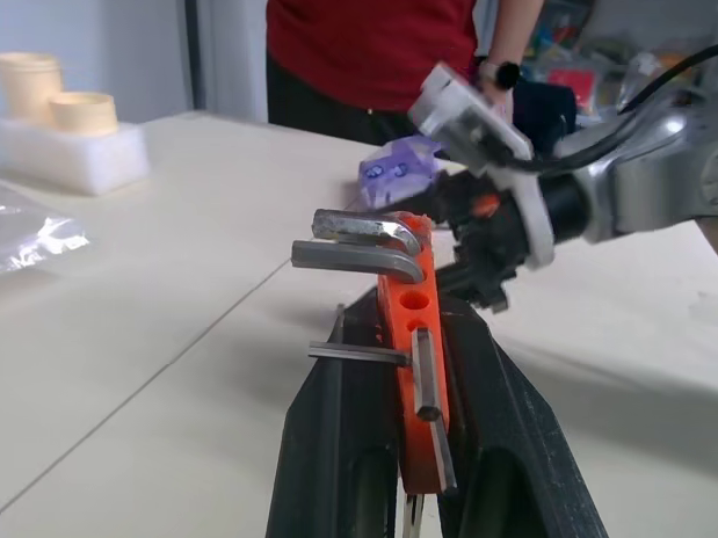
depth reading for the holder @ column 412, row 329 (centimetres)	7.2
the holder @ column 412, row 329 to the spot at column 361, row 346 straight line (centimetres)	0.9
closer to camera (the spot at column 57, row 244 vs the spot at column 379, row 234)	spot at column 379, row 234
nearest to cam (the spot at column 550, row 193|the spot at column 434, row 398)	spot at column 434, row 398
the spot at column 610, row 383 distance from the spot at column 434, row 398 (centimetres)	27.6
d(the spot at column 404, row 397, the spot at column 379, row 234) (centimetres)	2.7
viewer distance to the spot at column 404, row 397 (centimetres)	6.4
